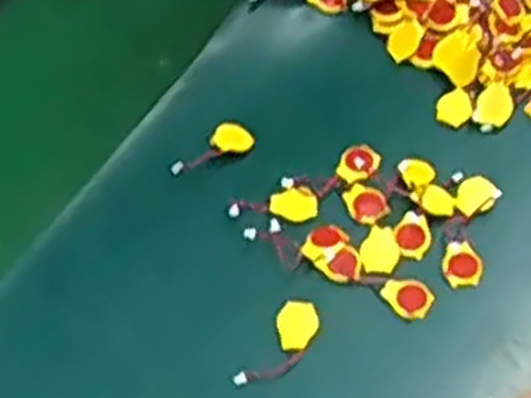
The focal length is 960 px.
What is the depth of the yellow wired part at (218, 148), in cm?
51.7
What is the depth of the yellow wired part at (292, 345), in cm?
46.4
